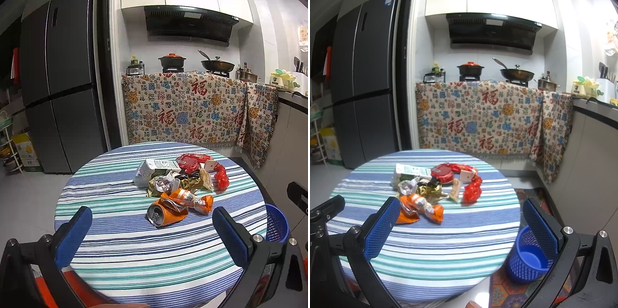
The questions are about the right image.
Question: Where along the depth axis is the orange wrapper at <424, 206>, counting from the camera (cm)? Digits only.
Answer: 34.6

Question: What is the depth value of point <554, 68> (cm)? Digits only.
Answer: 104.1

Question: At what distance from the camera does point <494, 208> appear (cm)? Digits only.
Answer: 39.6

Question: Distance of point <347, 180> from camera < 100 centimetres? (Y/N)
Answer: Y

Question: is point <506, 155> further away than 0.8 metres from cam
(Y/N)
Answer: Y

